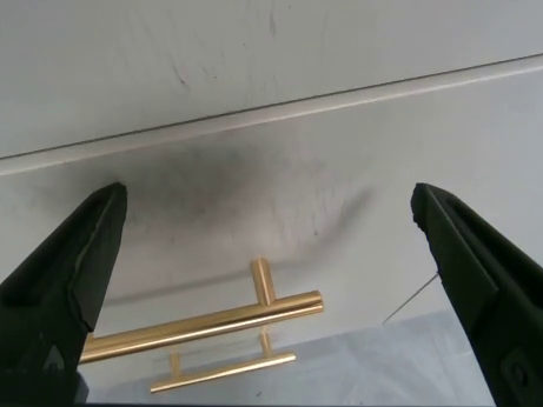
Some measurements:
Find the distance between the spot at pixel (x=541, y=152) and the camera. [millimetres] 236
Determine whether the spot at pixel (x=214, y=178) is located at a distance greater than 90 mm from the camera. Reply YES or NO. YES
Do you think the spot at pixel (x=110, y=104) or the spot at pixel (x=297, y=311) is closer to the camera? spot at pixel (x=110, y=104)
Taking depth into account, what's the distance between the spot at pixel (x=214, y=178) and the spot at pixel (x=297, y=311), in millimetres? 116
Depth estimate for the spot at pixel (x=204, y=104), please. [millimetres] 135
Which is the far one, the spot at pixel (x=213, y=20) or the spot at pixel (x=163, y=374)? spot at pixel (x=163, y=374)
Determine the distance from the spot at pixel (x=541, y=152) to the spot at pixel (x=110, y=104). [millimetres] 240
